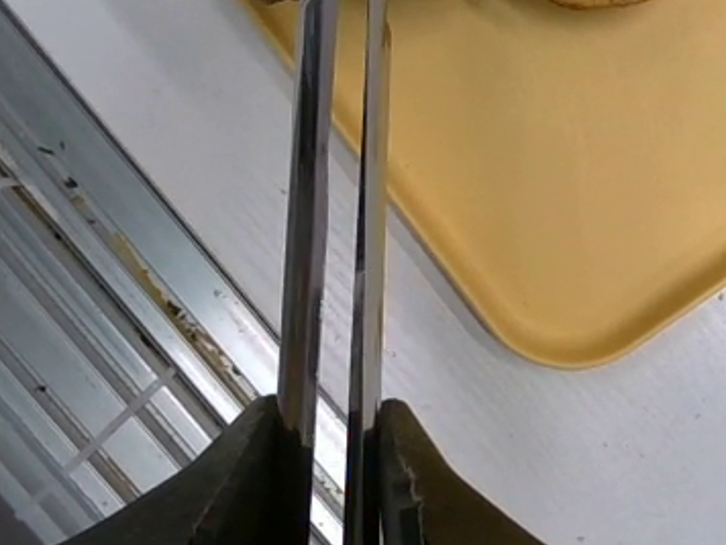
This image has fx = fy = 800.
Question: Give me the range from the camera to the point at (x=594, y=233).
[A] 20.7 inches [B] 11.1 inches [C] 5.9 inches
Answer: B

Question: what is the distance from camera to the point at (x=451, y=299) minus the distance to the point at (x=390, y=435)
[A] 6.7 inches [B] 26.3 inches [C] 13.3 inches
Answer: A

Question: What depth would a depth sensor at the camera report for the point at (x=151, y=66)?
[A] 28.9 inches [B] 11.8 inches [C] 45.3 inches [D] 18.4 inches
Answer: B

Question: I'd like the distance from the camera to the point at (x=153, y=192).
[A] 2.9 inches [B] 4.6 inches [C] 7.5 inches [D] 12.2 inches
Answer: D

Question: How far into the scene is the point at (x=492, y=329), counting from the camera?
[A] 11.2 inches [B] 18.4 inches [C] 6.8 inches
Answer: A

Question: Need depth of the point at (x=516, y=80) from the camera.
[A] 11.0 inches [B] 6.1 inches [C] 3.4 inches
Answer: A

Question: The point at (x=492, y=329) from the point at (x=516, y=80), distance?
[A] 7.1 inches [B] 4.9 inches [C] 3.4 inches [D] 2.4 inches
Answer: C

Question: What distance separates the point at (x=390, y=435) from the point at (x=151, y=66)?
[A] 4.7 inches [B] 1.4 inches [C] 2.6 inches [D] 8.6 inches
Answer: D

